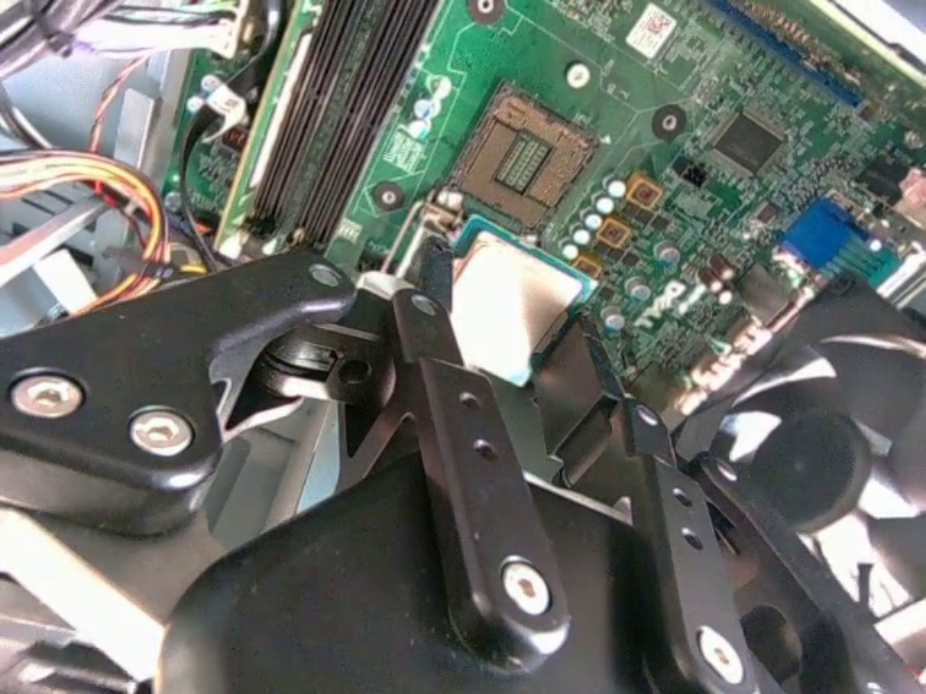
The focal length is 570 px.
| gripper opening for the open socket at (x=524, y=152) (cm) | 4.0 |
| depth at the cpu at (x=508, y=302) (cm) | 14.9 |
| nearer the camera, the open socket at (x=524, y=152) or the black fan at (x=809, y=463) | black fan |
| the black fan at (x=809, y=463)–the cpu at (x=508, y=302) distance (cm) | 9.7 |
